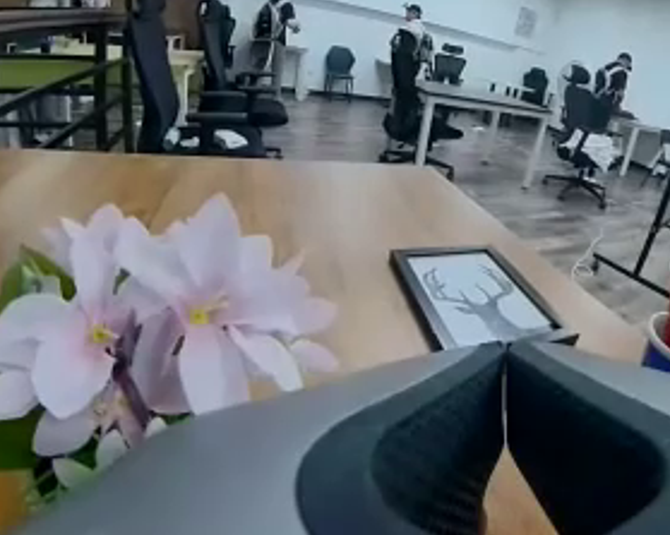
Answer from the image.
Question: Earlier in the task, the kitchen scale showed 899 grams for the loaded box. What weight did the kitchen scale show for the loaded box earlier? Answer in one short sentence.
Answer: The scale showed 899 grams.

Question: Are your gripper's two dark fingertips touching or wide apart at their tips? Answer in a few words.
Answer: Nearly touching, almost closed

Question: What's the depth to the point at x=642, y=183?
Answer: 10.8 ft.

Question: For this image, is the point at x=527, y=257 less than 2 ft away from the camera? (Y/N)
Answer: Y.

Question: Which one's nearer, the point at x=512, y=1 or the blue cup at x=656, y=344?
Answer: The blue cup at x=656, y=344.

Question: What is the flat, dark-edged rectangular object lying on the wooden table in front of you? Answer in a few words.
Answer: A picture frame

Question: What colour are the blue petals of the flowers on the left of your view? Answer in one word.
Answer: Pink

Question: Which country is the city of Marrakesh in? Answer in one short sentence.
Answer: Marrakesh is in Morocco.

